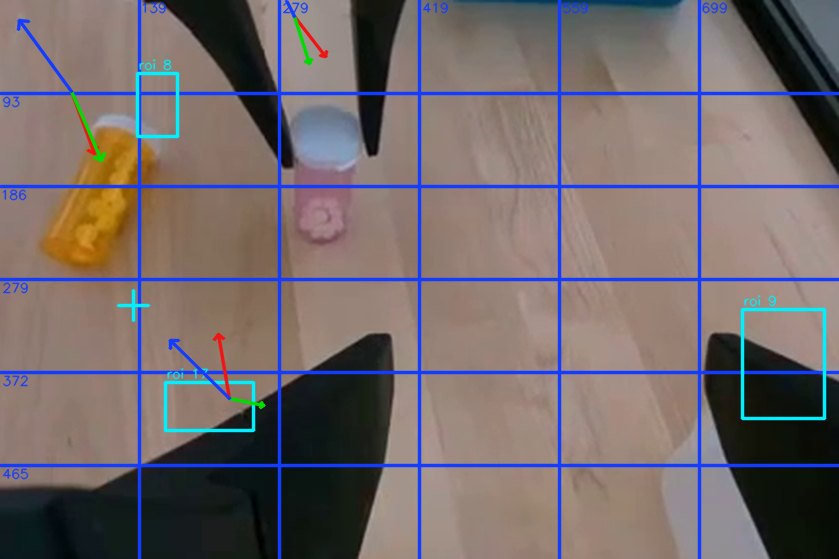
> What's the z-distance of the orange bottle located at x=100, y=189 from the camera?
25.7 centimeters
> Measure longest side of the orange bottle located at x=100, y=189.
6.4 centimeters
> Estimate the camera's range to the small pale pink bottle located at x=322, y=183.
23.9 centimeters
